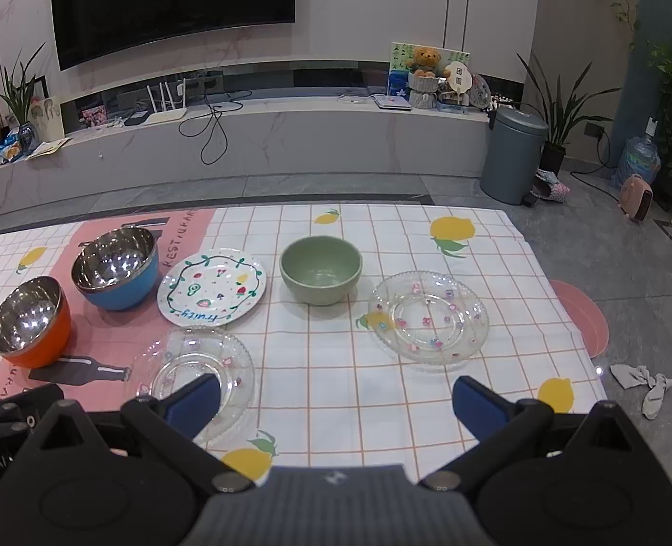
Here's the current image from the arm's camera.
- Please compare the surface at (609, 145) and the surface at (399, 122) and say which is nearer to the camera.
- the surface at (399, 122)
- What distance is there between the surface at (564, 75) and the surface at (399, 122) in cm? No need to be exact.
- 110 centimetres
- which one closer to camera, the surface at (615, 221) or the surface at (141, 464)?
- the surface at (141, 464)
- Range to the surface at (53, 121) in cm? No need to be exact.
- 140 centimetres
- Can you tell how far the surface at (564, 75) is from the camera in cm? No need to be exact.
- 149 centimetres
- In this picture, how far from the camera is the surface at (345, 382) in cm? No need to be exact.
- 37 centimetres
